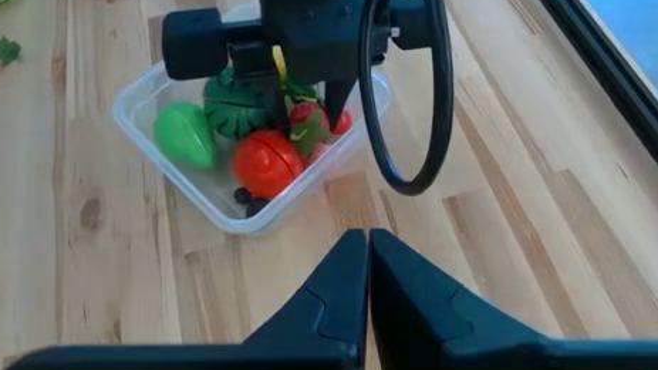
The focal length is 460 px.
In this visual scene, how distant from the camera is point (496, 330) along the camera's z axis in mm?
63

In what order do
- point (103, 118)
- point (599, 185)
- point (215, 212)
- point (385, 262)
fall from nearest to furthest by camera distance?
point (385, 262)
point (215, 212)
point (599, 185)
point (103, 118)

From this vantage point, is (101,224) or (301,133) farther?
(101,224)

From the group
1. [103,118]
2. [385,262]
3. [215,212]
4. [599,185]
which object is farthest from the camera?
[103,118]

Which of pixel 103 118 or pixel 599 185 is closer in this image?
pixel 599 185

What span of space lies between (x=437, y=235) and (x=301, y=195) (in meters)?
0.114

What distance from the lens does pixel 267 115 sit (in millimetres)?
364

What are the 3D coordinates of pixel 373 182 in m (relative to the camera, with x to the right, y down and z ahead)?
(0.037, -0.002, 0.393)

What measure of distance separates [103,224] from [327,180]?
0.191m

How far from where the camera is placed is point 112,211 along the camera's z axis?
0.391m

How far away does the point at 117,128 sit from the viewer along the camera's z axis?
0.426 metres

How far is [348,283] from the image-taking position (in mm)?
77

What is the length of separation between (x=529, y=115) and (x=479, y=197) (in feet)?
0.315

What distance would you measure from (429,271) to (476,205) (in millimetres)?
314

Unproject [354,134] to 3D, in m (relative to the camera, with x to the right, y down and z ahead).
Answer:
(0.021, -0.041, 0.382)

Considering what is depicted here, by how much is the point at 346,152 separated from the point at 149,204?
0.171 meters

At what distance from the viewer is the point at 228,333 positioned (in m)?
0.345

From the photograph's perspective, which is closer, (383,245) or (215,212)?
(383,245)

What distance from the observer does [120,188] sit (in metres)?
0.400

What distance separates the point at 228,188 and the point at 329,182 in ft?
0.281

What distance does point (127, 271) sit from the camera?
0.368 m

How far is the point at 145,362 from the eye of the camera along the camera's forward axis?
36 millimetres

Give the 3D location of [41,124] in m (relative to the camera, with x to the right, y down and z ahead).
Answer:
(-0.271, -0.057, 0.432)
